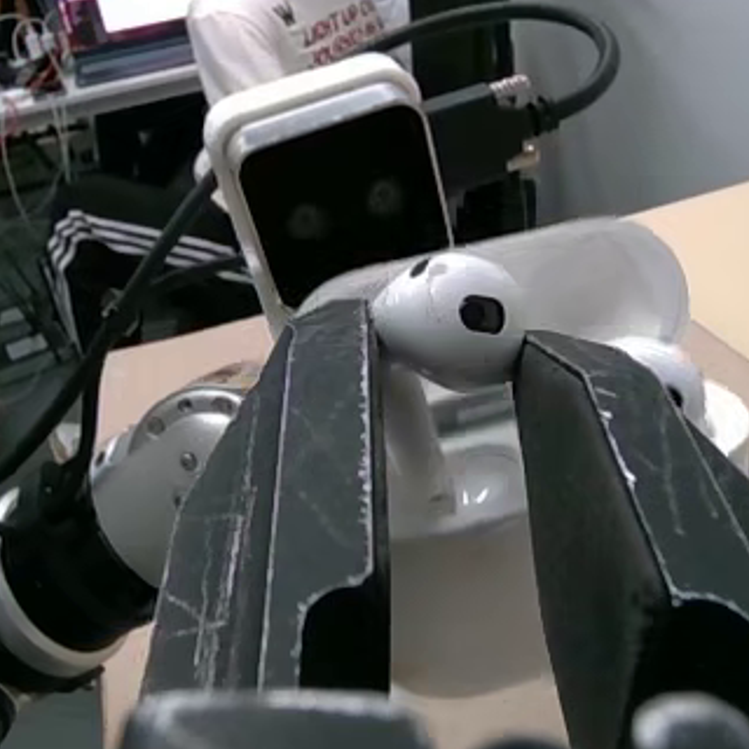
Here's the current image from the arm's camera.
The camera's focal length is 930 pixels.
- Guess how far the earbud is from the lens. [cm] No need to be exact. Just the number.
= 10
- Am I right that the earbud is wider than 3.8 cm? (yes/no)
= No
